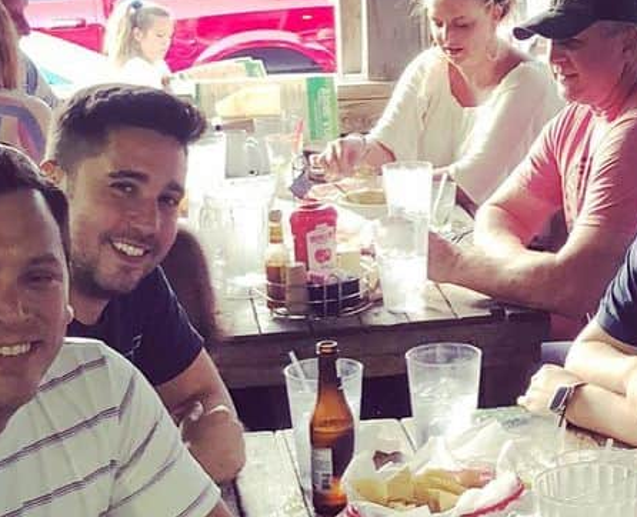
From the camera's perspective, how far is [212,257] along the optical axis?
381 centimetres

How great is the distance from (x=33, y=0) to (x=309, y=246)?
5704mm

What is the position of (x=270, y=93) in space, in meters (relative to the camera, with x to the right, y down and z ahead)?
(-0.17, -0.59, 5.31)

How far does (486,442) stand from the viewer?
95.1 inches

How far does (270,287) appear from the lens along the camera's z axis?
11.7ft

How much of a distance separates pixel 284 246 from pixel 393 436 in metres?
1.02

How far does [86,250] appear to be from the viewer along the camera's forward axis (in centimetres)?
260

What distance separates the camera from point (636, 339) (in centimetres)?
303

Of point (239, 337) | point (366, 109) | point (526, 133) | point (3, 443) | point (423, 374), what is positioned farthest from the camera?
point (366, 109)

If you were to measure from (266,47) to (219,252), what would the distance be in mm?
5454

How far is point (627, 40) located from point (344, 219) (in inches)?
37.3

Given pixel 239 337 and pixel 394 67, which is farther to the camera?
pixel 394 67

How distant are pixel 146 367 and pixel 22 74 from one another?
6.95 ft

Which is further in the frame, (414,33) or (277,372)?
(414,33)

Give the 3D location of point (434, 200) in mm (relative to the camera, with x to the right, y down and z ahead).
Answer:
(343, -170, 4357)

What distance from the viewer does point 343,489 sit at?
7.64ft

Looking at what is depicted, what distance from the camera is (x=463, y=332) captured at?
3504 mm

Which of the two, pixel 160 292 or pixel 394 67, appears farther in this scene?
pixel 394 67

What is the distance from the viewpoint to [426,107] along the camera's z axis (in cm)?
532

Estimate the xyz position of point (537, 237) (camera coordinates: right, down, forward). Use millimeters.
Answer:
(628, -59, 4219)

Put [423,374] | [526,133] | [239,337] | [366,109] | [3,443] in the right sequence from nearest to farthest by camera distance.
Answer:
[3,443], [423,374], [239,337], [526,133], [366,109]

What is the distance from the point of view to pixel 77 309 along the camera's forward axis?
261cm

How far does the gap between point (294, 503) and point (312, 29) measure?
22.9ft
